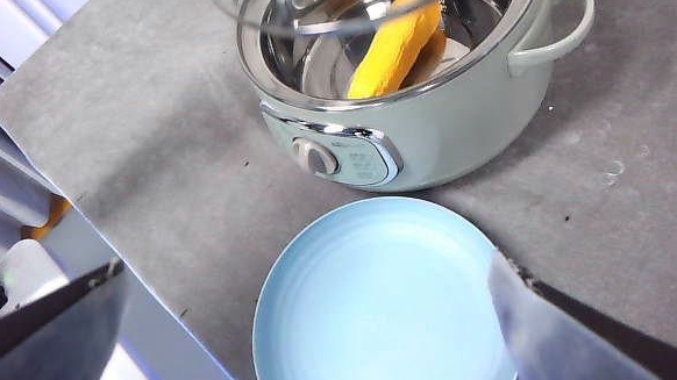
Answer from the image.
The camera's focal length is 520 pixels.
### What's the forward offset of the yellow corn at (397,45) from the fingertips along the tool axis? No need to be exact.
32cm in the pointing direction.

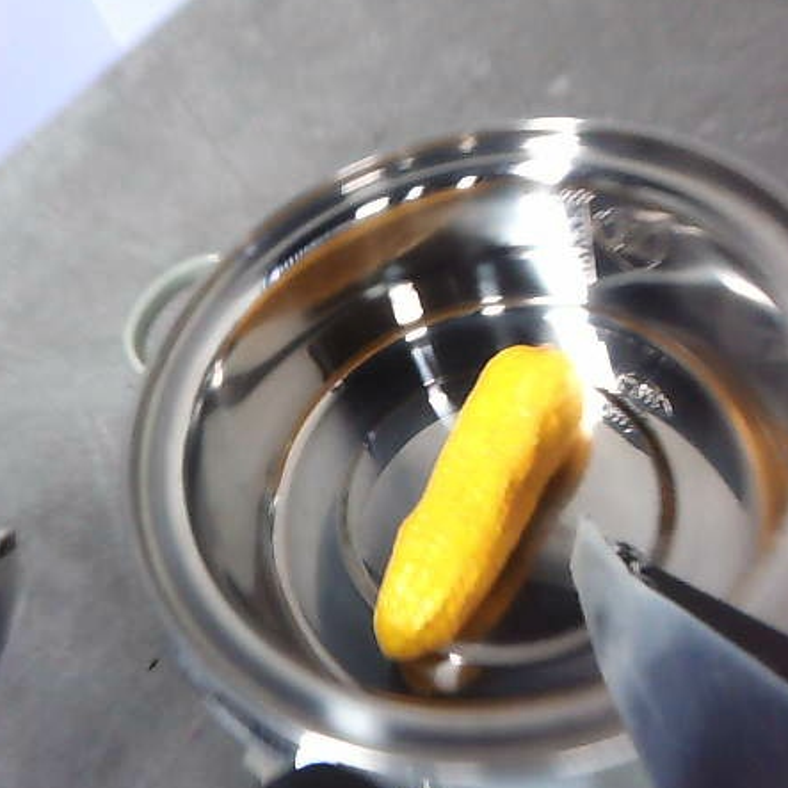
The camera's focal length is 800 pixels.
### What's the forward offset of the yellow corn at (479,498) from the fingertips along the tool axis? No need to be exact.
13cm in the pointing direction.

